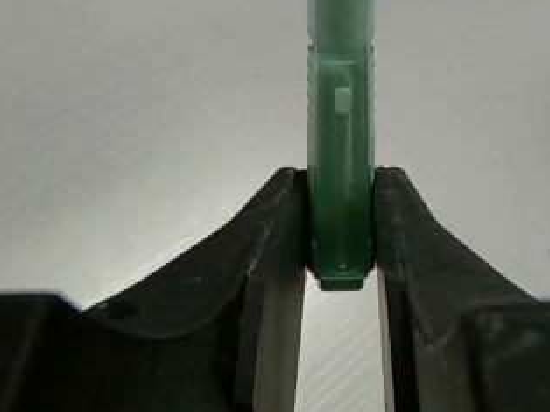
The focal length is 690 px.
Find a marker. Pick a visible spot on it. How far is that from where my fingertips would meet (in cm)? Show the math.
Where the fingertips would meet: pixel (340, 179), depth ≈ 14.9 cm
Marker: pixel (342, 60), depth ≈ 12.9 cm
Forward = object depth - fingertip depth = 12.9 - 14.9 = -2.0 cm
Right of the fingertips ≈ 0.1 cm
Down from the fingertips ≈ -2.4 cm
Distance = √(forward² + right² + down²) = √((-2.0)² + 0.1² + (-2.4)²) = 3.1 cm
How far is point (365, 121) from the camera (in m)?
0.13
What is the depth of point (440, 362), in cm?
3.2
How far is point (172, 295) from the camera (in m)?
0.08
